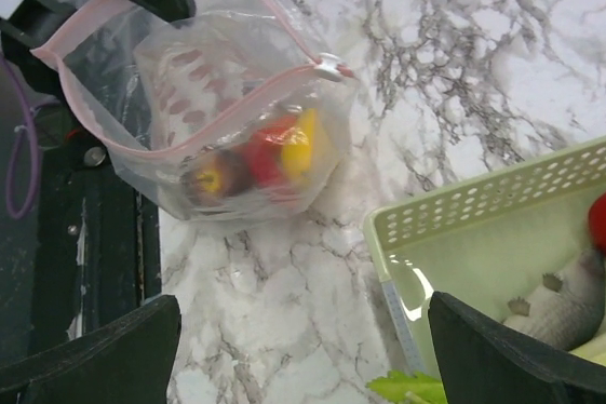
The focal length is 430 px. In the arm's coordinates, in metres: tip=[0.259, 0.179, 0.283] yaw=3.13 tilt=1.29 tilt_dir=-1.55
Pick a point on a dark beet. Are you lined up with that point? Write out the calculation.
Dark beet: at (211, 180)
Spot straight below the gripper: (350, 386)
Gap right in the image ≈ -0.069 m
Gap up in the image ≈ 0.101 m
Image right, in the arm's axes = (cos(yaw), sin(yaw)) = (cos(3.13), sin(3.13)) = (-1.000, 0.012)
Image up, in the arm's axes = (-sin(yaw), cos(yaw)) = (-0.012, -1.000)
Move = gap right × image right + gap up × image up = -0.069 × (-1.000, 0.012) + 0.101 × (-0.012, -1.000) = (0.068, -0.102) m
Goal = tip + move = (0.259, 0.179) + (0.068, -0.102) = (0.327, 0.077) m
Distance to move = √(0.068² + (-0.102)²) = 0.123 m
Lined up (within 0.02 m)? 0.123 ≥ 0.02, so no
